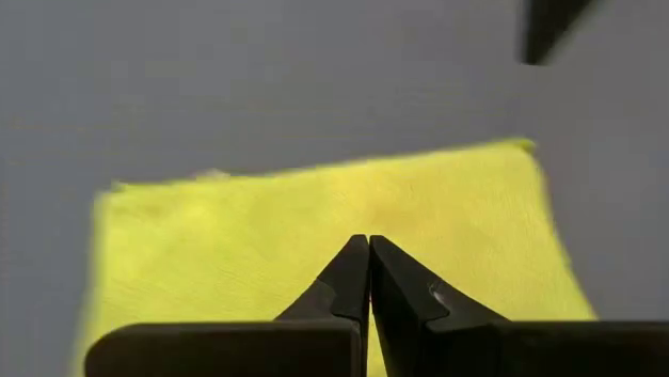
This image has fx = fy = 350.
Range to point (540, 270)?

Approx. 8.9 inches

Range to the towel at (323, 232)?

Approx. 9.1 inches

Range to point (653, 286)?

Approx. 8.9 inches

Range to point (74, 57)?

Approx. 10.8 inches

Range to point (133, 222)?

Approx. 9.0 inches

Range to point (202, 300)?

Approx. 8.4 inches

